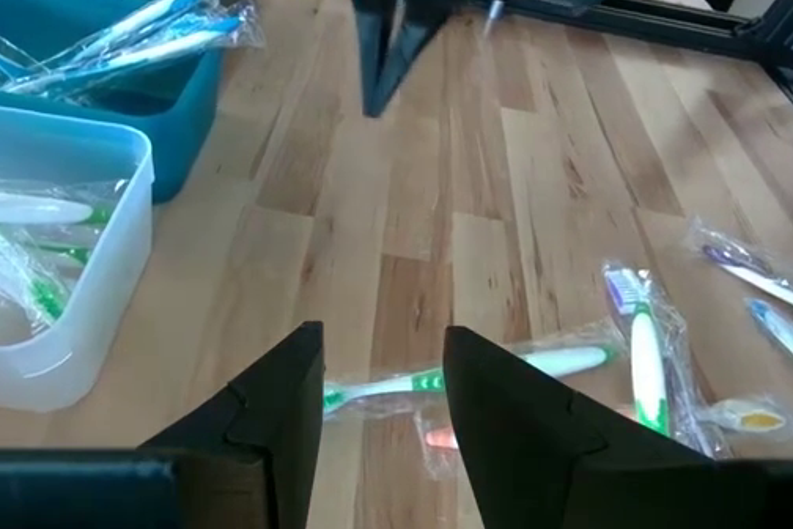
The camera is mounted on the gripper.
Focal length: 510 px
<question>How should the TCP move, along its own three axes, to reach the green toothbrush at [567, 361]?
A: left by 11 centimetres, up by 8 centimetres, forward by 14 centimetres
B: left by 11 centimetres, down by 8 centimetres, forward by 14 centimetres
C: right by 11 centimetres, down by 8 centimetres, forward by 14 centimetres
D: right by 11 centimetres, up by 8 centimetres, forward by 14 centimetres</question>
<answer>C</answer>
